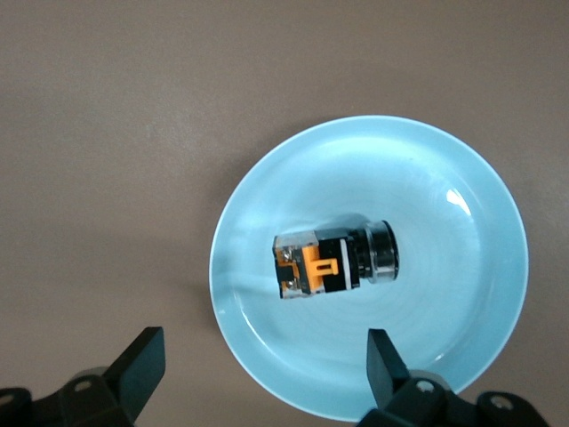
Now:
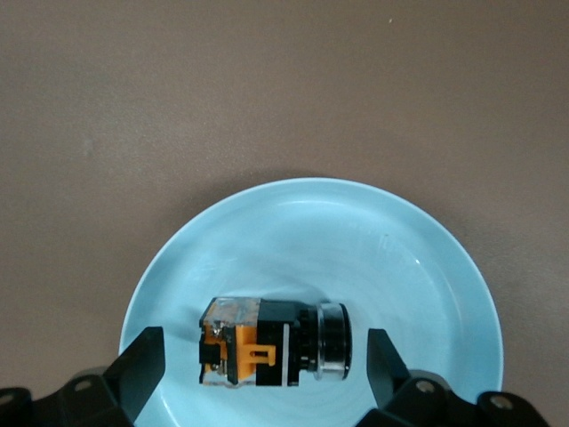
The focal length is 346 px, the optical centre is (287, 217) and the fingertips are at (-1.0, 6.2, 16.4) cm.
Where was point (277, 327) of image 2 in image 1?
[335, 242]
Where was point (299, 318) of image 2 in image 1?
[350, 235]
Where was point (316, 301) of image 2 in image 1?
[361, 223]
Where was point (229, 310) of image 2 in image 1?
[292, 240]
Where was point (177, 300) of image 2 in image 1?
[247, 244]
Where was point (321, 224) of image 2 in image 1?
[355, 159]
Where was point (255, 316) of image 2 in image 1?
[314, 239]
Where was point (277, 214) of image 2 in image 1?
[316, 157]
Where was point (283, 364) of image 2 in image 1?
[345, 271]
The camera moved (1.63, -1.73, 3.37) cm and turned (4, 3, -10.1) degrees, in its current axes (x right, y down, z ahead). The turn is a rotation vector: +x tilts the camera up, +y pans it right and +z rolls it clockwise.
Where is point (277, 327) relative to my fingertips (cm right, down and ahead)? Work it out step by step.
In image 1: (335, 242)
Lens distortion: small
With the camera's turn undone = (335, 242) rotated by (-4, -3, 10.1) degrees = (310, 273)
Parallax in y = 273 - 327 = -54 px
Pixels from centre = 273 - 217 = 56 px
Depth = (focal length * move down - pixels from centre * move ahead) / parallax = (346 * (-1.73) - 56 * 3.37) / (-54) = (-598.58 - 188.72) / (-54) = -787.3 / (-54) = 14.6 cm
Right of the camera = (x - centre x) * depth / focal length = (277 - 287) * 14.6 / 346 = -0.4 cm
Down from the camera = (y - centre y) * depth / focal length = (327 - 217) * 14.6 / 346 = 4.6 cm
Offset = (right, down, depth) - fingertips = (-0.4, 4.6, 14.6) - (-1.0, 6.2, 16.4) = (0.6, -1.6, -1.8) cm
If I closed now, would that point be between the fingertips? maybe
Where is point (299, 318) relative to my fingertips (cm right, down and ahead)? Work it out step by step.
In image 1: (350, 235)
Lens distortion: small
With the camera's turn undone = (350, 235) rotated by (-4, -3, 10.1) degrees = (326, 268)
Parallax in y = 268 - 318 = -50 px
Pixels from centre = 268 - 217 = 51 px
Depth = (focal length * move down - pixels from centre * move ahead) / parallax = (346 * (-1.73) - 51 * 3.37) / (-50) = (-598.58 - 171.87) / (-50) = -770.45 / (-50) = 15.4 cm
Right of the camera = (x - centre x) * depth / focal length = (299 - 287) * 15.4 / 346 = 0.5 cm
Down from the camera = (y - centre y) * depth / focal length = (318 - 217) * 15.4 / 346 = 4.5 cm
Offset = (right, down, depth) - fingertips = (0.5, 4.5, 15.4) - (-1.0, 6.2, 16.4) = (1.5, -1.7, -1.0) cm
If I closed now, would that point be between the fingertips? maybe
